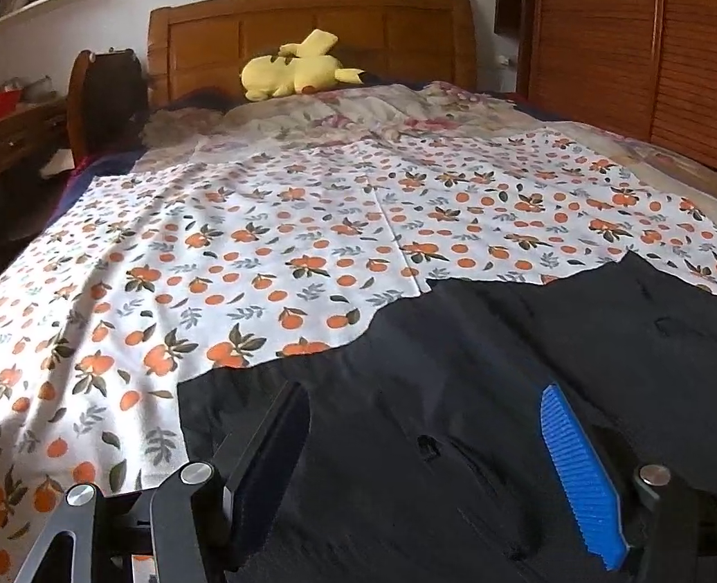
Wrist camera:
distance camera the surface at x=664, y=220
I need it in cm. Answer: 54.8 cm.
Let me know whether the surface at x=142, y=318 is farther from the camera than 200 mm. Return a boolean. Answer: True
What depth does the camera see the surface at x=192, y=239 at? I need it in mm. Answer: 559 mm.
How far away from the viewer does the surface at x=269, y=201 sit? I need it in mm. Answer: 687 mm.
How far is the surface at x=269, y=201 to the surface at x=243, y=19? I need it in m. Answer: 1.370 m.
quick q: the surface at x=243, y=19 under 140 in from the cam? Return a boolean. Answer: True
